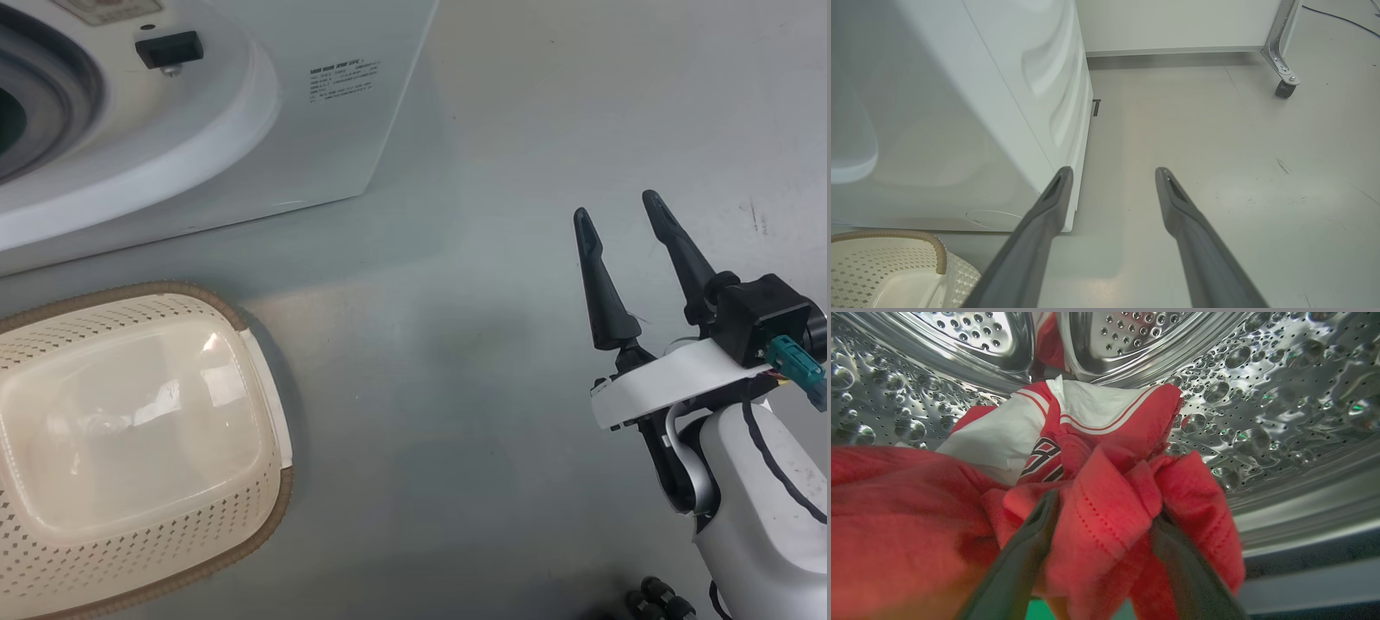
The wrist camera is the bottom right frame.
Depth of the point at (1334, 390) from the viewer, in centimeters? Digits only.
17.1
